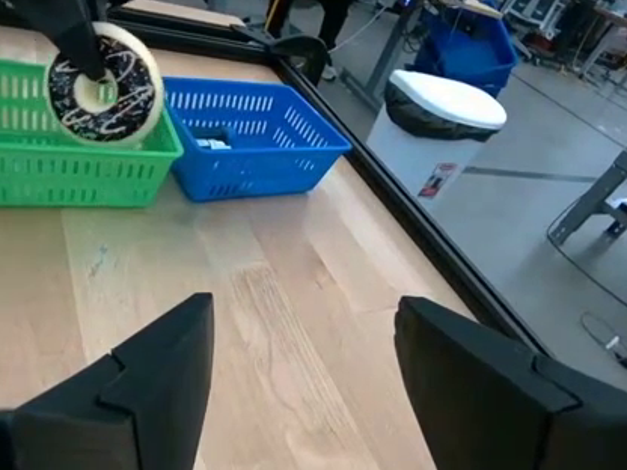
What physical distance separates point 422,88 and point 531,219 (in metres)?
1.38

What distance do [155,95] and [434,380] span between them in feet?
0.94

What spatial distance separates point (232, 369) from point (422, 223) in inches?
9.87

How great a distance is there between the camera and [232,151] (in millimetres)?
360

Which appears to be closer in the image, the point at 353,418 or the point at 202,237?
the point at 353,418

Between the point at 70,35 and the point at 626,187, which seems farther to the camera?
the point at 626,187

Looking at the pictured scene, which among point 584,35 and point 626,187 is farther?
point 584,35

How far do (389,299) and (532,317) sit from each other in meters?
1.83

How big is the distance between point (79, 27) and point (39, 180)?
0.10m

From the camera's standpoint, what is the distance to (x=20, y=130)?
13.74 inches

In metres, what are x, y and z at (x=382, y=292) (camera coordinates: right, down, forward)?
(0.052, 0.045, 0.389)

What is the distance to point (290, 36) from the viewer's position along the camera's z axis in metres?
0.67

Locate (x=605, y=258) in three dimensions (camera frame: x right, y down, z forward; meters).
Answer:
(1.494, 0.119, 2.697)

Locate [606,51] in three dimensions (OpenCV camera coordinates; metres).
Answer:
(2.853, -1.803, 5.095)

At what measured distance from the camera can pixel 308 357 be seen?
0.31 m

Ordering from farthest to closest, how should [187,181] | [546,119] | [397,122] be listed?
[546,119], [397,122], [187,181]

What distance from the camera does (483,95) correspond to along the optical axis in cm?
183.6

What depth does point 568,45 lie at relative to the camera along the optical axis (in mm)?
5164

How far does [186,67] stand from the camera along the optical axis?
57.0 centimetres

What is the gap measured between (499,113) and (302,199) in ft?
4.92

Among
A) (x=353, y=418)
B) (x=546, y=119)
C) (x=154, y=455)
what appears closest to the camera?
(x=154, y=455)

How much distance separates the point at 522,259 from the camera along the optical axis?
234.7 cm

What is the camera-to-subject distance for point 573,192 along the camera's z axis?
3.27 m
